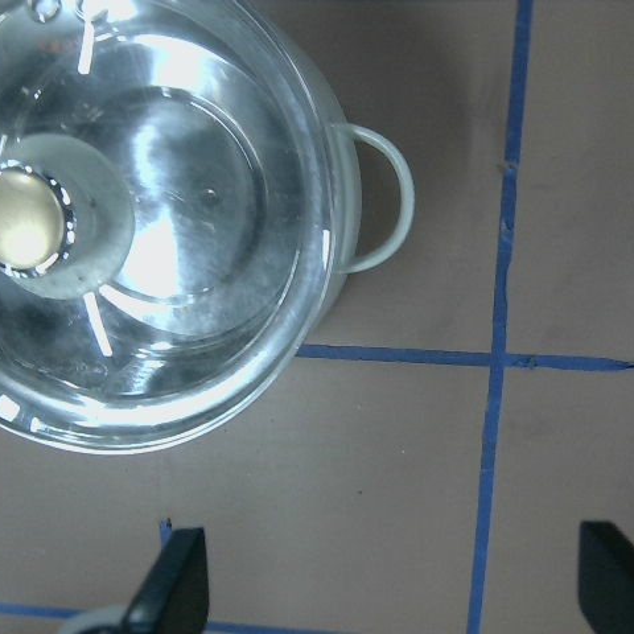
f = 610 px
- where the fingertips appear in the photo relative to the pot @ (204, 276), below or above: below
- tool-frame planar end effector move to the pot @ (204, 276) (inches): 4.0 left / 2.5 up
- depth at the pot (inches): 15.2
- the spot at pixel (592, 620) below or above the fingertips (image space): below
